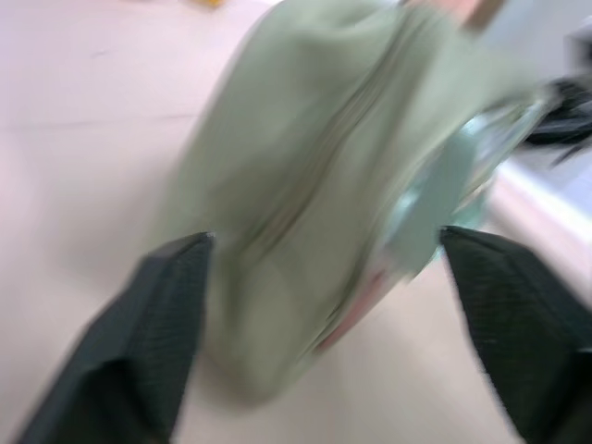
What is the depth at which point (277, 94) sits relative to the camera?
115 millimetres

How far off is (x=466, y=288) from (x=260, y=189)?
6.8 centimetres

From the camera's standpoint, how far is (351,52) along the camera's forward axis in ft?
0.357

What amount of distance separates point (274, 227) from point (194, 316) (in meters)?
0.049

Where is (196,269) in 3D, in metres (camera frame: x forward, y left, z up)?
(0.086, 0.024, -0.011)

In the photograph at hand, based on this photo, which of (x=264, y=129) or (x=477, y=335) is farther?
(x=264, y=129)

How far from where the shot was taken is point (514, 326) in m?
0.070

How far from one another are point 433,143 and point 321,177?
0.035 metres

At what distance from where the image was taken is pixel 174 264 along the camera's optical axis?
0.076 m

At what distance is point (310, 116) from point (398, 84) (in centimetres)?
2.8

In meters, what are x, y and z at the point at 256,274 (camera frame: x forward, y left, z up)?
(0.128, 0.014, -0.018)

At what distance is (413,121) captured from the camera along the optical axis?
108mm

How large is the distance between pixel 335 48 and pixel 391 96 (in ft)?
0.073

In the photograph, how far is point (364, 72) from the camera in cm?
11.0

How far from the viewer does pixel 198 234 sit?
95 mm

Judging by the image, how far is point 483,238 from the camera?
8.7cm

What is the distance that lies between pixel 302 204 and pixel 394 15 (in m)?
0.065

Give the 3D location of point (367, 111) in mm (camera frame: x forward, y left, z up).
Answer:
(110, -21, 34)

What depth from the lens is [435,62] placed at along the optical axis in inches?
4.36

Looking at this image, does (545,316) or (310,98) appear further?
(310,98)
